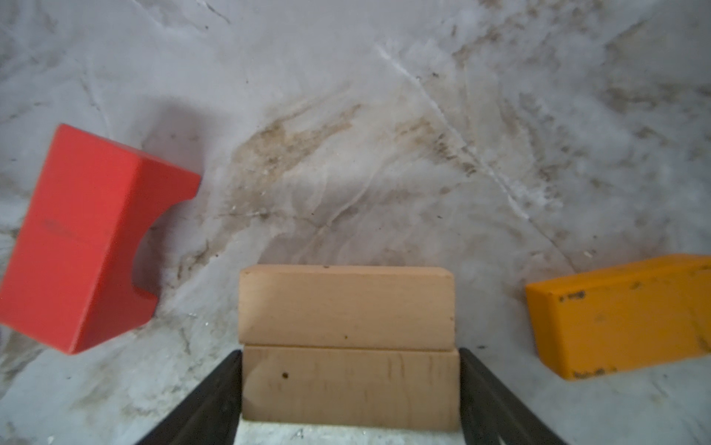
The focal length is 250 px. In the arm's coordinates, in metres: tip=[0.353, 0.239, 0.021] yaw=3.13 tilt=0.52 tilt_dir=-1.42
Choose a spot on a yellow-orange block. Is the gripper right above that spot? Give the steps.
Yellow-orange block: at (623, 317)
Spot straight below the gripper: (347, 363)
Gap right in the image ≈ 0.091 m
Gap up in the image ≈ 0.020 m
Image right, in the arm's axes = (cos(yaw), sin(yaw)) = (cos(3.13), sin(3.13)) = (-1.000, 0.012)
Image up, in the arm's axes = (-sin(yaw), cos(yaw)) = (-0.012, -1.000)
Move = gap right × image right + gap up × image up = 0.091 × (-1.000, 0.012) + 0.020 × (-0.012, -1.000) = (-0.091, -0.019) m
Goal = tip + move = (0.353, 0.239) + (-0.091, -0.019) = (0.262, 0.220) m
Distance to move = √((-0.091)² + (-0.019)²) = 0.093 m
Lined up (within 0.02 m)? 0.093 ≥ 0.02, so no
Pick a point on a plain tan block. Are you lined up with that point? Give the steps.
Plain tan block: at (302, 385)
Spot straight below the gripper: (347, 363)
Gap right in the image ≈ -0.015 m
Gap up in the image ≈ -0.003 m
Image right, in the arm's axes = (cos(yaw), sin(yaw)) = (cos(3.13), sin(3.13)) = (-1.000, 0.012)
Image up, in the arm's axes = (-sin(yaw), cos(yaw)) = (-0.012, -1.000)
Move = gap right × image right + gap up × image up = -0.015 × (-1.000, 0.012) + (-0.003) × (-0.012, -1.000) = (0.015, 0.003) m
Goal = tip + move = (0.353, 0.239) + (0.015, 0.003) = (0.368, 0.242) m
Distance to move = √(0.015² + 0.003²) = 0.015 m
Lined up (within 0.02 m)? 0.015 < 0.02, so yes
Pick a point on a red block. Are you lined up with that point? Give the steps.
Red block: at (72, 302)
Spot straight below the gripper: (347, 363)
Gap right in the image ≈ -0.080 m
Gap up in the image ≈ 0.027 m
Image right, in the arm's axes = (cos(yaw), sin(yaw)) = (cos(3.13), sin(3.13)) = (-1.000, 0.012)
Image up, in the arm's axes = (-sin(yaw), cos(yaw)) = (-0.012, -1.000)
Move = gap right × image right + gap up × image up = -0.080 × (-1.000, 0.012) + 0.027 × (-0.012, -1.000) = (0.080, -0.028) m
Goal = tip + move = (0.353, 0.239) + (0.080, -0.028) = (0.433, 0.211) m
Distance to move = √(0.080² + (-0.028)²) = 0.085 m
Lined up (within 0.02 m)? 0.085 ≥ 0.02, so no
